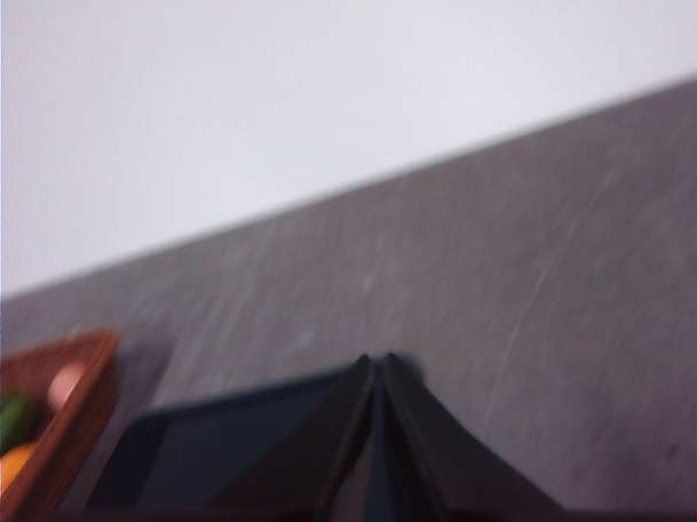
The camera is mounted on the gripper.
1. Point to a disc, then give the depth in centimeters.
I don't see a disc.
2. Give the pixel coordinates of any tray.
<219, 447>
